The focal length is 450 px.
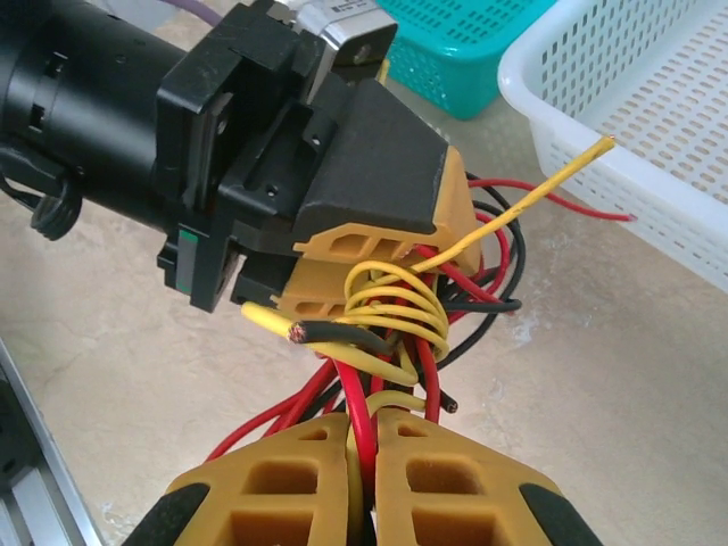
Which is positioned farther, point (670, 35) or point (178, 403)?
point (670, 35)

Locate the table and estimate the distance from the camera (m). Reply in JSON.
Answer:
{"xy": [590, 375], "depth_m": 0.290}

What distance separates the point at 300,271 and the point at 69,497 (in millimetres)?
300

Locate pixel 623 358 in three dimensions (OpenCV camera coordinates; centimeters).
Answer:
(17.2, 5.8, 29.1)

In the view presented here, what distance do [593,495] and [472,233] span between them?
0.722 ft

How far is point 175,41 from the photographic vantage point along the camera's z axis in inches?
20.33

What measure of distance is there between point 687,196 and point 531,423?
0.159m

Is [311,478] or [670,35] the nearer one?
[311,478]

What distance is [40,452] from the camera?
339 mm

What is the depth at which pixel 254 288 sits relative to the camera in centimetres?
15.0

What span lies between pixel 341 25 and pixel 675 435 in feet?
0.959

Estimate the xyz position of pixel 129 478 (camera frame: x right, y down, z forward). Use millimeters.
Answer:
(-166, 149, 318)

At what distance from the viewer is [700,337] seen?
0.288 meters

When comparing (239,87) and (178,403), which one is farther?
(178,403)

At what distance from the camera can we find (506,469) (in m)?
0.068

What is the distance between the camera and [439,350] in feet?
0.406

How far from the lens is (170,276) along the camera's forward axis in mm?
152

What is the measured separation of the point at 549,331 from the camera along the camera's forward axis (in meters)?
0.306
